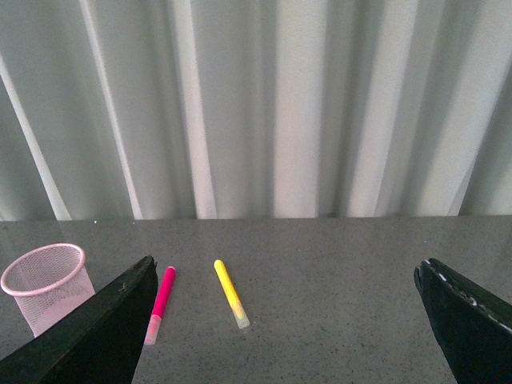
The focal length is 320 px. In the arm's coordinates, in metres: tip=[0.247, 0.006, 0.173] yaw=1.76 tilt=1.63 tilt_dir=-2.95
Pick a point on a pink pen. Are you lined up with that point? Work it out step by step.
Pink pen: pixel (162, 303)
Spot straight below the gripper: below the image
Error right in the image ≈ -0.150 m
Error up in the image ≈ 0.250 m
Image right, in the arm's axes = (cos(yaw), sin(yaw)) = (cos(1.76), sin(1.76)) = (-0.188, 0.982)
Image up, in the arm's axes = (-sin(yaw), cos(yaw)) = (-0.982, -0.188)
Move = error right * image right + error up * image up = -0.150 * (-0.188, 0.982) + 0.250 * (-0.982, -0.188) = (-0.217, -0.194) m
Target = tip + move = (0.247, 0.006) + (-0.217, -0.194) = (0.030, -0.188) m
Distance to move = sqrt((-0.217)^2 + (-0.194)^2) = 0.291 m
Lined up (within 0.02 m)? 0.291 >= 0.02, so no
